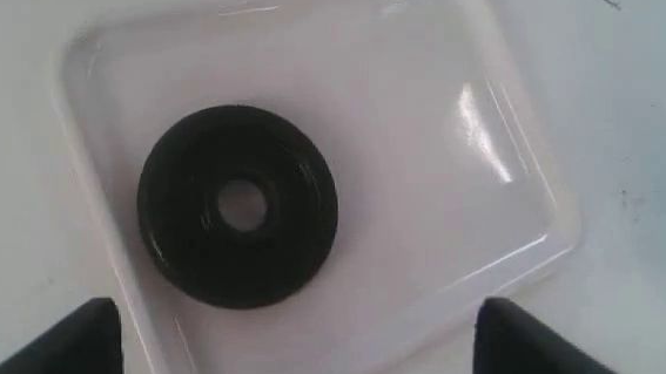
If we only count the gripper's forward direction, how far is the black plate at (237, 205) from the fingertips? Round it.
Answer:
16 centimeters
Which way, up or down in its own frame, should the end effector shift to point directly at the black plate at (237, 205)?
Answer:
down
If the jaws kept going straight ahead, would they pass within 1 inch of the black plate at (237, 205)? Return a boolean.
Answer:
false
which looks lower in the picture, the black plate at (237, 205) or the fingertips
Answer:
the fingertips
